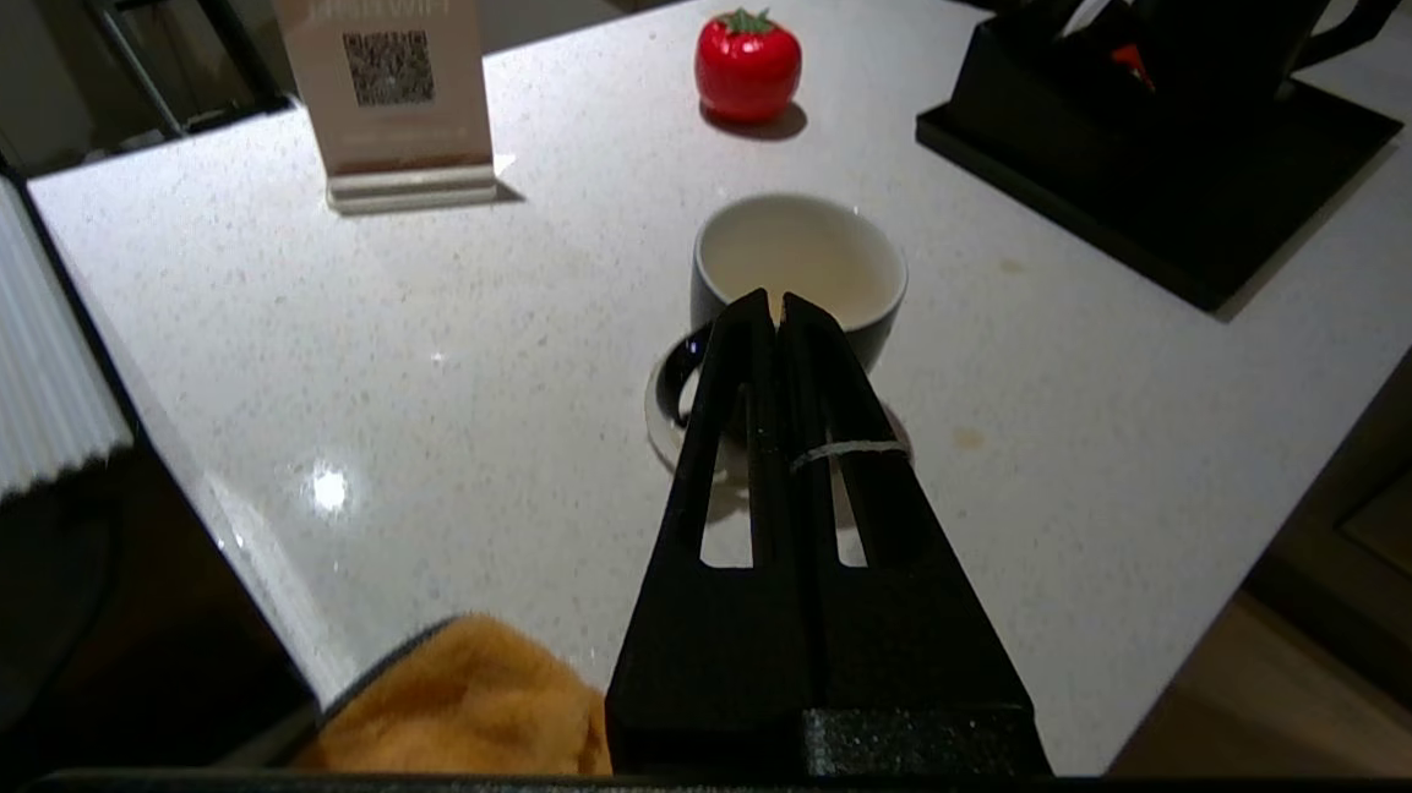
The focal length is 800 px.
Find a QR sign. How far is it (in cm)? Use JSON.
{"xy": [387, 54], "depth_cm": 44.5}
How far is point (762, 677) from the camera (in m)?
0.071
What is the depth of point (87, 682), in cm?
21.2
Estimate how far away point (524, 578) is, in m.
0.335
